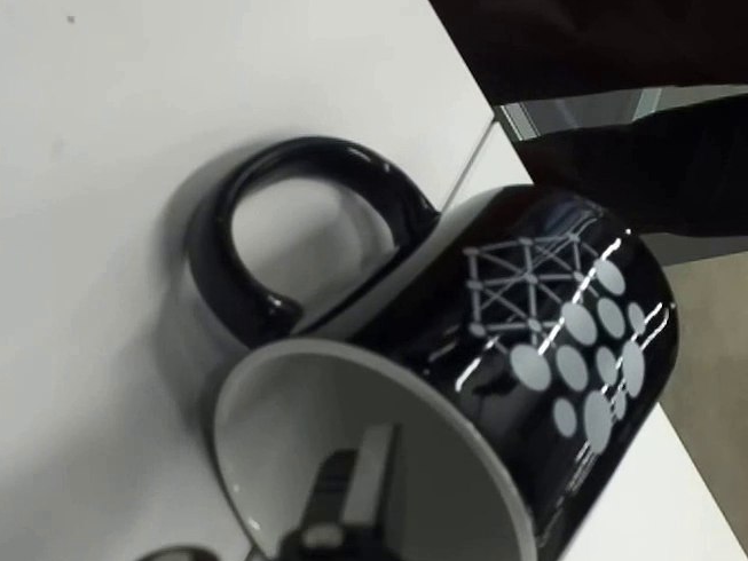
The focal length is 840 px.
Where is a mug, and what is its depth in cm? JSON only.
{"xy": [511, 358], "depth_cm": 16.4}
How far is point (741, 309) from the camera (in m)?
3.09
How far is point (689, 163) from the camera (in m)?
1.09
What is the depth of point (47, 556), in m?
0.17
